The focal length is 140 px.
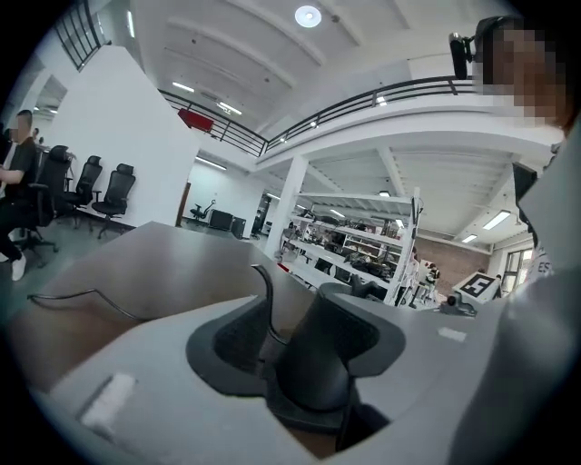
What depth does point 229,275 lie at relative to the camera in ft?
1.398

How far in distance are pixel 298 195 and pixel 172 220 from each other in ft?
7.343

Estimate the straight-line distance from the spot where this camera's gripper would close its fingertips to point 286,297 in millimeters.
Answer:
337

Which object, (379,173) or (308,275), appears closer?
(308,275)

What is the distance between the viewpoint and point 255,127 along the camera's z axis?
5220mm

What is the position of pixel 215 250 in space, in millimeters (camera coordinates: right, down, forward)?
(-379, 95, 627)

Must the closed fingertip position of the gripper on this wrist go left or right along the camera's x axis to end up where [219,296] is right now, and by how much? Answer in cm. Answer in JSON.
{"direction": "left", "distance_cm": 18.7}

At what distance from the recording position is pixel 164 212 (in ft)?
5.867

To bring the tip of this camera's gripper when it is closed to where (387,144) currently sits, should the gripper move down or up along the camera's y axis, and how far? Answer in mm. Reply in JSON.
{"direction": "up", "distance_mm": 1089}

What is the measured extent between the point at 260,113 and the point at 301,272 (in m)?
6.218

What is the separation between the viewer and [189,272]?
345 mm

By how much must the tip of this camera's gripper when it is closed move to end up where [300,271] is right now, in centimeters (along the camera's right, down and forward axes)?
(10.5, 50.2, 174.4)

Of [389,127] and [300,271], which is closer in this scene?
[389,127]

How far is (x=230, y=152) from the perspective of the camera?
326.4cm

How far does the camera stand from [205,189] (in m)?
3.771

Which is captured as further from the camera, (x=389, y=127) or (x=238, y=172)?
(x=238, y=172)

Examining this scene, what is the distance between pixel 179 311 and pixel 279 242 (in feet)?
6.885

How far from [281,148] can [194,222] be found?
334.8 cm

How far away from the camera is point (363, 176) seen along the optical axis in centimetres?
261.3

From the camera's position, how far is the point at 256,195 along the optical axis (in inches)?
189.00

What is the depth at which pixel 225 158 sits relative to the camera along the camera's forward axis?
3246 mm

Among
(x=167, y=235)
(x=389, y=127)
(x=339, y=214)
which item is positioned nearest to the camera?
(x=167, y=235)

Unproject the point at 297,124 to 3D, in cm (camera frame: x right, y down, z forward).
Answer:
(13.8, -270.6, 297.3)

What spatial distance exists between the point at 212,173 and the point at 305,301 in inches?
184.68

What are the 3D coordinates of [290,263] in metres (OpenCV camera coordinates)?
(-0.028, 0.506, 2.081)

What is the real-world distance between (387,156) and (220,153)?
373.5cm

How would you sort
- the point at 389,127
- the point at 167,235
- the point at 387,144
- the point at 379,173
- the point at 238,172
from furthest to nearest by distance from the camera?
the point at 238,172 → the point at 379,173 → the point at 387,144 → the point at 389,127 → the point at 167,235
